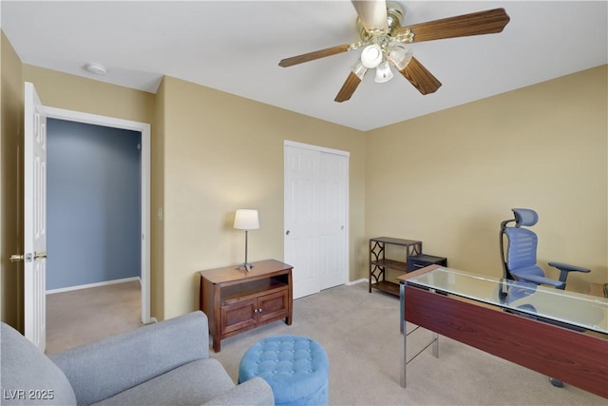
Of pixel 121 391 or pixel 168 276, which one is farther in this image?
pixel 168 276

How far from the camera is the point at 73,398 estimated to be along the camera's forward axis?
1062 millimetres

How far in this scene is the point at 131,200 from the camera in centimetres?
430

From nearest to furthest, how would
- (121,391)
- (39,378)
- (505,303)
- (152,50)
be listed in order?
(39,378) → (121,391) → (505,303) → (152,50)

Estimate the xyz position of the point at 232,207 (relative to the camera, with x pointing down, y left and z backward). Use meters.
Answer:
(0.05, 0.81, -2.87)

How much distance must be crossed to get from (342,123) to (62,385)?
381 cm

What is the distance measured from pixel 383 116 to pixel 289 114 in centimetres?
132

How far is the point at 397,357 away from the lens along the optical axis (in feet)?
7.20

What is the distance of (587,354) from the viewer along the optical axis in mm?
1200

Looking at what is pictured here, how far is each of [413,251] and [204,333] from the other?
9.43 feet

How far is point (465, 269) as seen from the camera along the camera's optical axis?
3129mm

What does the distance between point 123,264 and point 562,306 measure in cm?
529

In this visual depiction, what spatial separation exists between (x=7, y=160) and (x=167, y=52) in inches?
55.2

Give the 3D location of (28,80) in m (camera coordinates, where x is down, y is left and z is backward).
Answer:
(-1.07, 2.41, -2.23)

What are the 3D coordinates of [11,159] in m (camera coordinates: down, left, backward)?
(-0.33, 2.22, -1.94)

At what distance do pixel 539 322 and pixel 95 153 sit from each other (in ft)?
17.6

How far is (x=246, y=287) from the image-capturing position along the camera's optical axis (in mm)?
2736

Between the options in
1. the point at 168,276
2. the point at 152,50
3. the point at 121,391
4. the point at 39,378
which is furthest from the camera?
the point at 168,276

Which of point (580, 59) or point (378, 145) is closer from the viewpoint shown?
point (580, 59)

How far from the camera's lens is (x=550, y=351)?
1.30 metres

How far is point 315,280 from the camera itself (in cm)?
375

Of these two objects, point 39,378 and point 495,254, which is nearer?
point 39,378

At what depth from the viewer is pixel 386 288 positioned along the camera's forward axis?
11.8 ft
